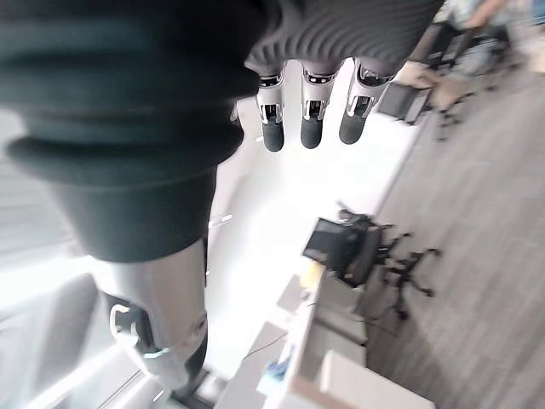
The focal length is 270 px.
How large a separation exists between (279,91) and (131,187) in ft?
0.354

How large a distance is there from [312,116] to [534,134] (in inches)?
71.67

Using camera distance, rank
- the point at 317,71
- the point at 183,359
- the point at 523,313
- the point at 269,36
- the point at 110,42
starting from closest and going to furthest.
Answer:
the point at 110,42, the point at 269,36, the point at 183,359, the point at 317,71, the point at 523,313

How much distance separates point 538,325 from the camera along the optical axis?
0.906 m

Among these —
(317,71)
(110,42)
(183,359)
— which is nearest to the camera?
(110,42)

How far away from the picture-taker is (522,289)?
1.019 metres

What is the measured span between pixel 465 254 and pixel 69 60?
1.742 meters

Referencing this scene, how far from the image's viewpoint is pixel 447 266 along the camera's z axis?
57.74 inches

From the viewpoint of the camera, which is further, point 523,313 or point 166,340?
point 523,313

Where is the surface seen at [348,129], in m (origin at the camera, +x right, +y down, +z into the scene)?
(0.054, -0.054, 0.164)

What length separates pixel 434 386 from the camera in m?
1.161

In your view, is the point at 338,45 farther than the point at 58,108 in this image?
Yes

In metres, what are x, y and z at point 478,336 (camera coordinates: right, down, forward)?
(0.891, 0.487, 1.094)

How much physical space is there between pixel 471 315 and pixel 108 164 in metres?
1.537

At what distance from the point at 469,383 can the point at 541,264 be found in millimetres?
523

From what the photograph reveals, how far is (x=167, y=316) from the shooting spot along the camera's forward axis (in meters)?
0.077

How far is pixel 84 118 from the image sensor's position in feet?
0.156

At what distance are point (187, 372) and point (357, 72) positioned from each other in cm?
13.8

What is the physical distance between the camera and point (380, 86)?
12.6cm

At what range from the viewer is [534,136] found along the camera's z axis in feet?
4.362

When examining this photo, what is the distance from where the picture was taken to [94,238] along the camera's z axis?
0.203ft

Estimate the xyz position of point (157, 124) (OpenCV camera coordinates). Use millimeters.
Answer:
(-19, -18, 51)

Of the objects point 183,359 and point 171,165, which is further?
point 183,359
